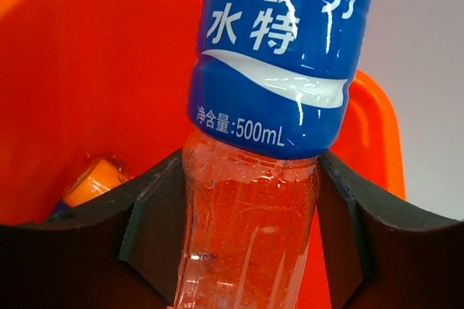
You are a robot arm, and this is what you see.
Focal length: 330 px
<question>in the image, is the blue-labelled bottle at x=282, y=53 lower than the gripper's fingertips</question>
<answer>no</answer>
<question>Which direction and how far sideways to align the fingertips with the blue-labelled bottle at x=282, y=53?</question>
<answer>0.4 in to the right</answer>
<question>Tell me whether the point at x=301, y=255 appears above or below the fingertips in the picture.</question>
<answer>below</answer>
